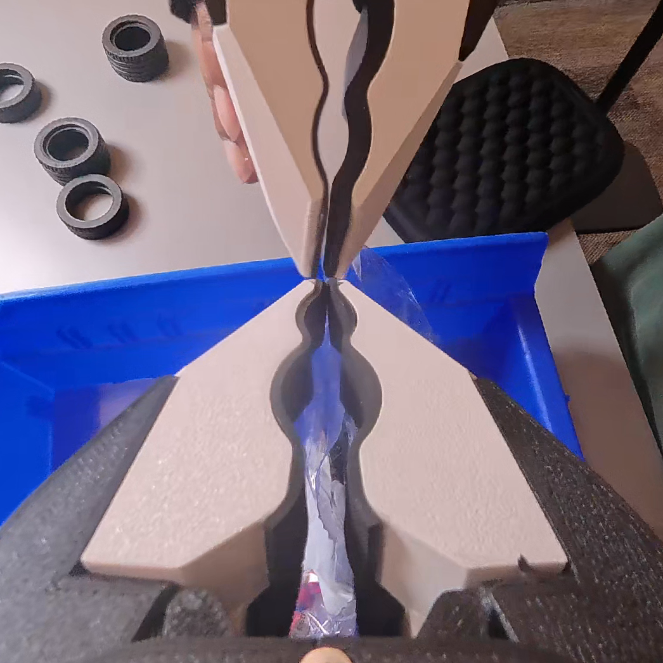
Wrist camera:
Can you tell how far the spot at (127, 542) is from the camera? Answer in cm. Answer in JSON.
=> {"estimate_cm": 6.7}
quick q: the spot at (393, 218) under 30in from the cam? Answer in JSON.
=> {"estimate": true}
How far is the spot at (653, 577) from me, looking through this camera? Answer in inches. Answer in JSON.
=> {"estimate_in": 2.5}
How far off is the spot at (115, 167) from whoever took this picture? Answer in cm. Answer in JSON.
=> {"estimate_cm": 35.9}
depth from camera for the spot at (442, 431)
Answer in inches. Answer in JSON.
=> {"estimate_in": 3.3}
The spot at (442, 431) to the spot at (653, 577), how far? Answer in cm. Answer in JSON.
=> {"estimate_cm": 3.3}
